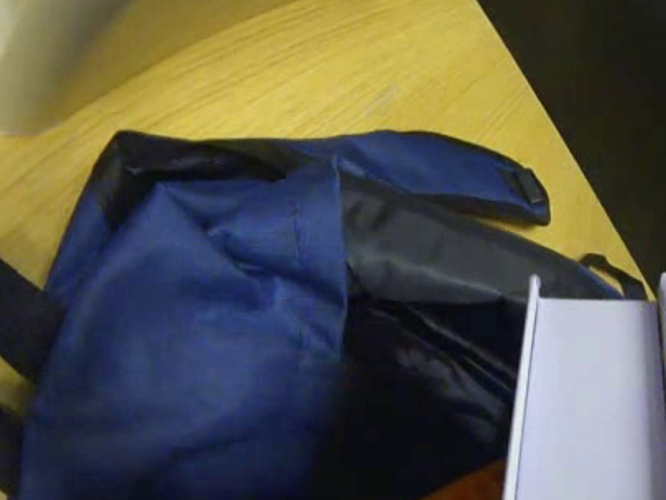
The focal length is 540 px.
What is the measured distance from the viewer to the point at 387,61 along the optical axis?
306mm

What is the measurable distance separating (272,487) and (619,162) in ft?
1.399

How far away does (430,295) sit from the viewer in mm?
188

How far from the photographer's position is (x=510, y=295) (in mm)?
186

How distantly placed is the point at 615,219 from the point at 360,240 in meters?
0.386

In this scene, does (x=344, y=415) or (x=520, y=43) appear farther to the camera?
(x=520, y=43)

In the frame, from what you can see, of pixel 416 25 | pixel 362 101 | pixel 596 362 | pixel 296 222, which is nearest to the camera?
pixel 596 362

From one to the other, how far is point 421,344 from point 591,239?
298 mm

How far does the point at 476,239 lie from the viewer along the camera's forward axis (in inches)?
7.50

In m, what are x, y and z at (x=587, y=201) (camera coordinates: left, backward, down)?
(-0.234, -0.438, -0.053)

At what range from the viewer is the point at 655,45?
325 mm

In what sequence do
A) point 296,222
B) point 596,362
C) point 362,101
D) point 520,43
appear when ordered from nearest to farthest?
point 596,362 → point 296,222 → point 362,101 → point 520,43

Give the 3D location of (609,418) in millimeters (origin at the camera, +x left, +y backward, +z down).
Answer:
(-61, -103, 46)

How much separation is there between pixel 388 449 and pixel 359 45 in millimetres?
244

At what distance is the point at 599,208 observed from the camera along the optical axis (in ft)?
1.495

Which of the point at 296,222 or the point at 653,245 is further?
the point at 653,245

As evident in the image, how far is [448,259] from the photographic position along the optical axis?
0.187 meters

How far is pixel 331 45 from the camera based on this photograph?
27.7 centimetres

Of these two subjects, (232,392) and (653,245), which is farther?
(653,245)

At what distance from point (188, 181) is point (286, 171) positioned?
3.7 centimetres

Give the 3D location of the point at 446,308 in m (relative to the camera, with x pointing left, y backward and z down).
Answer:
(-0.044, -0.201, 0.026)

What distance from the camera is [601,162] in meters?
0.429

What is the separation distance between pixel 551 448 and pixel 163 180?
0.463 feet
